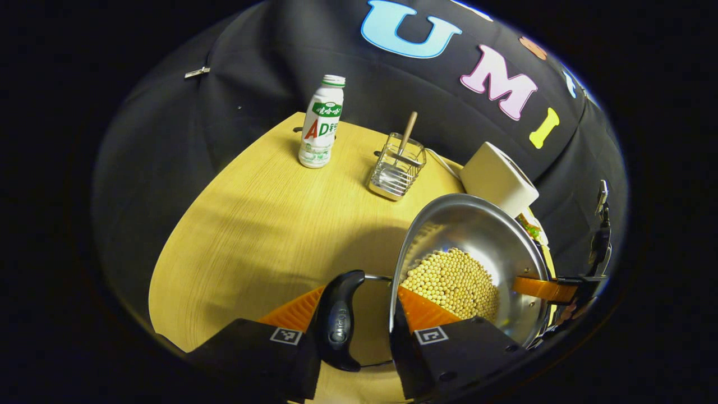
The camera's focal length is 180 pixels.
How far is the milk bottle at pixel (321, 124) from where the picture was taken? Depth: 255 mm.
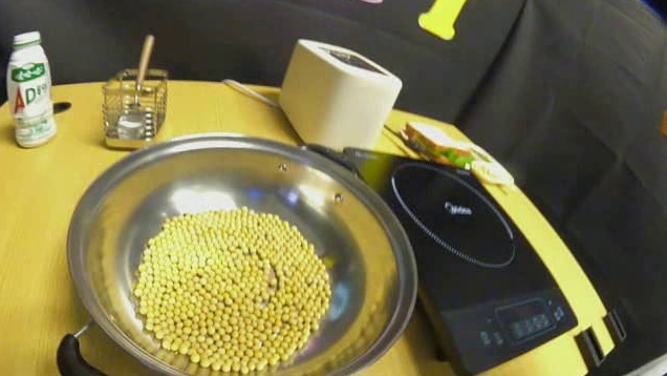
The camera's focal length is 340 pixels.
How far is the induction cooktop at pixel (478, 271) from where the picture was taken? Depth: 333 mm.
